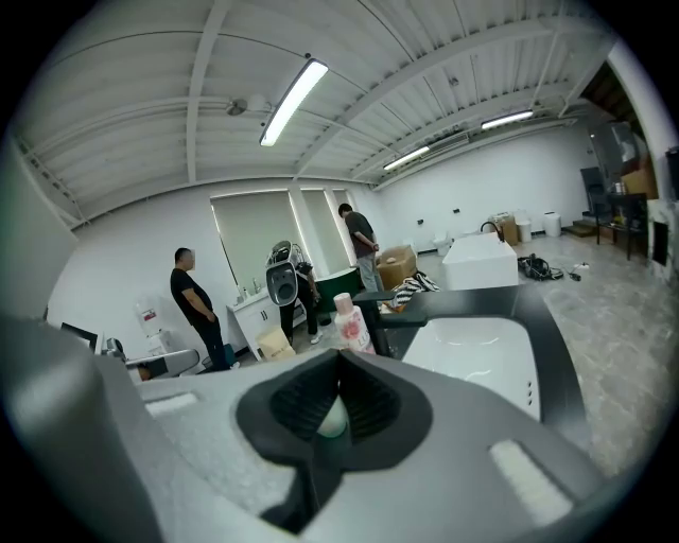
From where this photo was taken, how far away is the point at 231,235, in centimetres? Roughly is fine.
about 232 centimetres
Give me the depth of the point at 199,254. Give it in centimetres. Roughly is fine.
about 189 centimetres
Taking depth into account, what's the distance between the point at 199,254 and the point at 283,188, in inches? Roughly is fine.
about 80 inches
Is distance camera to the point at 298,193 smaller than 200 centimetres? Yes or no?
no
